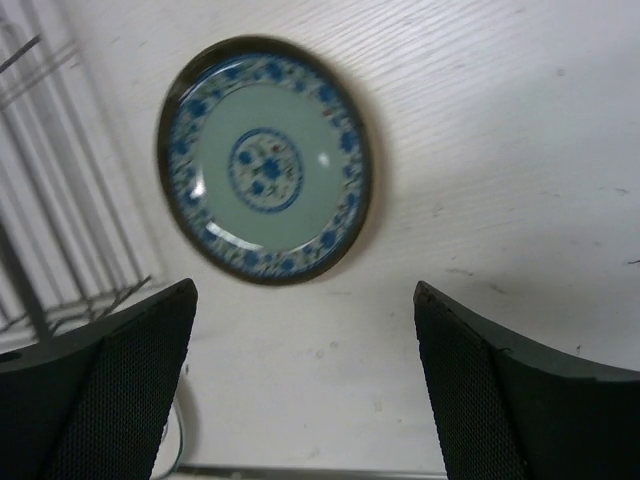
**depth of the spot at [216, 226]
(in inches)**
10.8 in.

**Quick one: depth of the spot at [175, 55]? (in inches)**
10.4 in.

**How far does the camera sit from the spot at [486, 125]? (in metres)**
0.205 m.

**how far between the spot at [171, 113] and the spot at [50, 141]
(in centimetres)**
15.7 cm.

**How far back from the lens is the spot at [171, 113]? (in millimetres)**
256 mm.

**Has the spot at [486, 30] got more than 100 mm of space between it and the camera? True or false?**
True.

